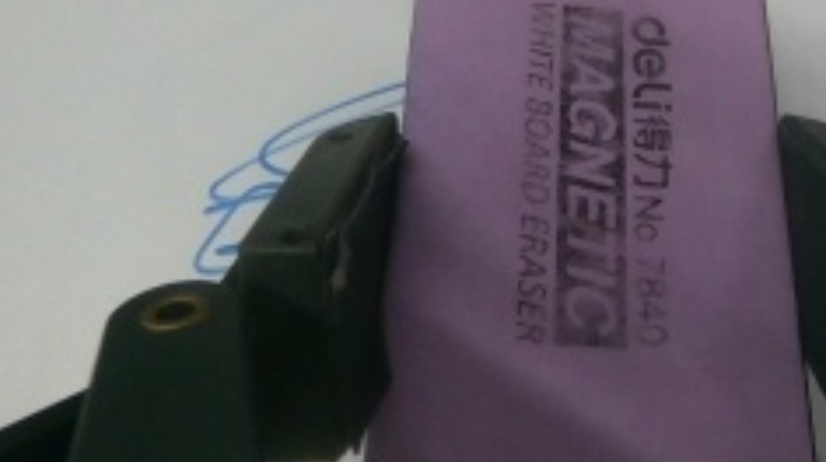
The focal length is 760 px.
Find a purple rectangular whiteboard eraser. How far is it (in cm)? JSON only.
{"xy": [589, 425], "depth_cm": 8.2}
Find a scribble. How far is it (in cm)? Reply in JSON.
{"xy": [250, 180], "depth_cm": 18.0}
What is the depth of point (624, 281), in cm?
8.8
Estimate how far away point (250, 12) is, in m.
0.208
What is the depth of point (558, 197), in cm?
9.2
